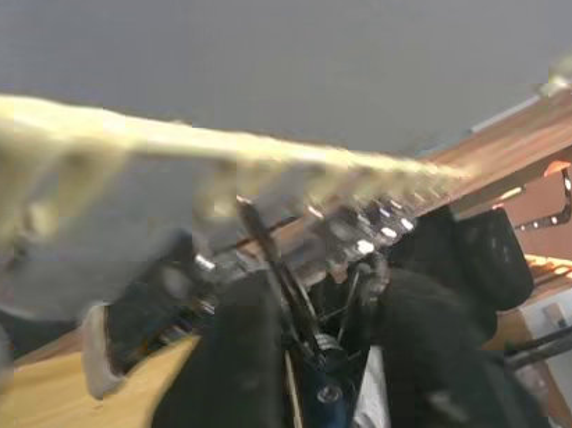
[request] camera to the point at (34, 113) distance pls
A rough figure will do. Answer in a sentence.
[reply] Seen from the camera, the point at (34, 113) lies at a depth of 6 centimeters.
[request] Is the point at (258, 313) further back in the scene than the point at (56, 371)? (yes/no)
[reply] no
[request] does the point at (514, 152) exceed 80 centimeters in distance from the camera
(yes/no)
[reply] no
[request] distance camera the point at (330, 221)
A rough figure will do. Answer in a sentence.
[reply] The point at (330, 221) appears at a camera distance of 12 centimeters.
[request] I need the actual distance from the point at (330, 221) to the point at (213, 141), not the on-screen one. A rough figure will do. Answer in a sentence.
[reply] As the crow flies, the point at (330, 221) to the point at (213, 141) is 4 centimeters.
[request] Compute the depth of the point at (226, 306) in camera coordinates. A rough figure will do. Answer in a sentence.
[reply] The distance from the camera to the point at (226, 306) comes out to 9 centimeters.
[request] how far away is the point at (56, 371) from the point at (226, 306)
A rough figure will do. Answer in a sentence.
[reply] In the real scene, the point at (226, 306) and the point at (56, 371) are separated by 30 centimeters, point to point.
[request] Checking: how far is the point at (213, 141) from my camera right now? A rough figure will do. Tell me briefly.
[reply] The point at (213, 141) sits 8 centimeters from the camera.
